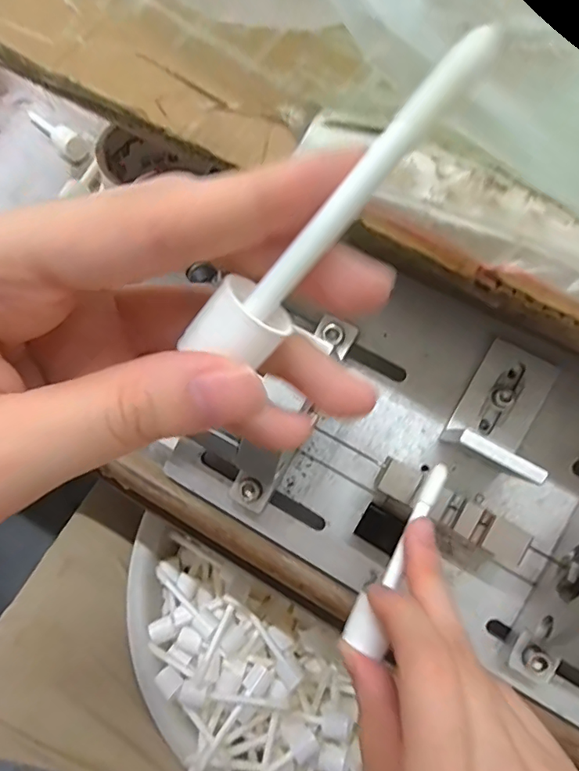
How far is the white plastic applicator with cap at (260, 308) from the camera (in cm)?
10.0
